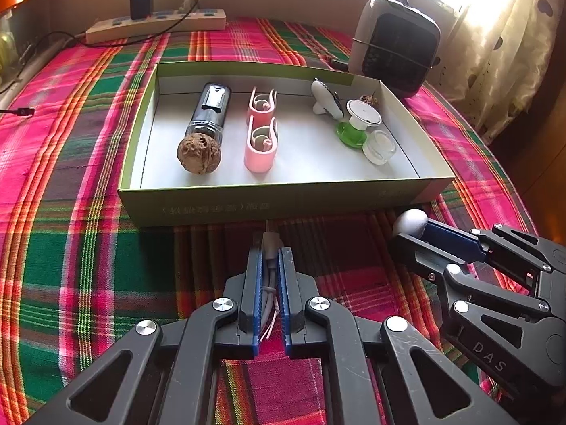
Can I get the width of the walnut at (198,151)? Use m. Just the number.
0.027
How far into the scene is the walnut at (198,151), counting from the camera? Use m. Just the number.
0.145
